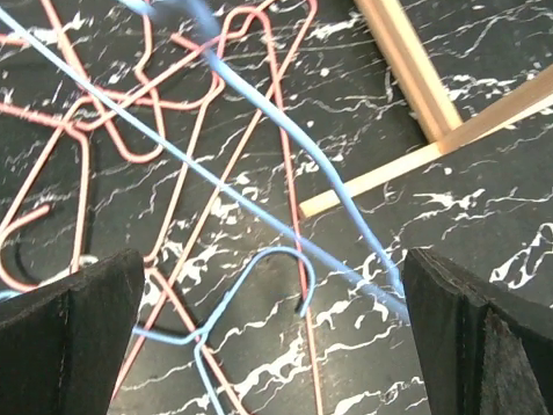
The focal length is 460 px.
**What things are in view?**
Wire hangers, wooden bars, gripper fingers, marbled surface

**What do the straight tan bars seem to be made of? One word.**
Wood

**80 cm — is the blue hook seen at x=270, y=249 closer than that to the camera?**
yes

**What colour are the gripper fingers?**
The gripper fingers are black.

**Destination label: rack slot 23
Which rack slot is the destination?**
The destination is rack slot 23.

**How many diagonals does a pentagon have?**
A pentagon has five diagonals.

